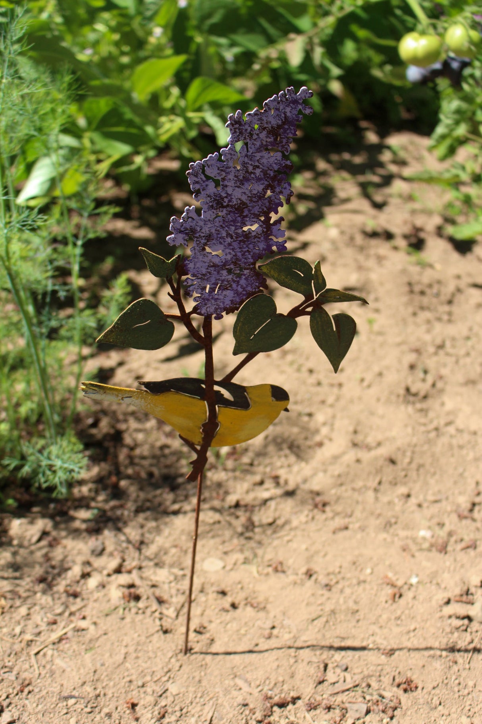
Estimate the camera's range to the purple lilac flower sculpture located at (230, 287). 66.0 cm
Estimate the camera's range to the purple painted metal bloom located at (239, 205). 64.0 cm
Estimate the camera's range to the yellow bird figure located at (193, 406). 71.0 cm
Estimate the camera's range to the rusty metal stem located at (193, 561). 76.3 cm
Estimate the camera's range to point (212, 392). 70.6 cm
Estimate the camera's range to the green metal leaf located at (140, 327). 65.6 cm
